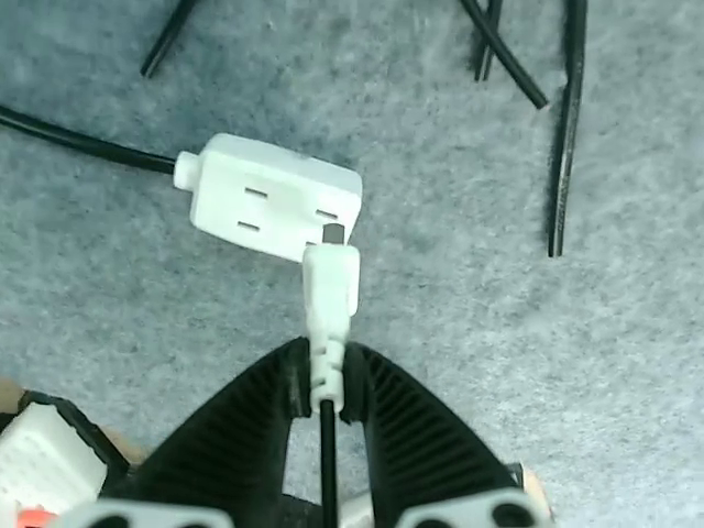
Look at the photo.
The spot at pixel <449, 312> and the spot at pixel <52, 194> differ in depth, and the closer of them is the spot at pixel <52, 194>.
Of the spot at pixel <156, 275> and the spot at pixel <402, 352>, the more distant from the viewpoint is the spot at pixel <402, 352>.
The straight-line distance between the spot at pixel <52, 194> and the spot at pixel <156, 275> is 0.042 meters.
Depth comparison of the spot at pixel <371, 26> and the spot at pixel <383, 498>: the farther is the spot at pixel <371, 26>.
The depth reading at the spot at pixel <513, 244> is 0.184 meters.
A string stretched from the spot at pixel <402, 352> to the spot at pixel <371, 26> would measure 0.128 meters.
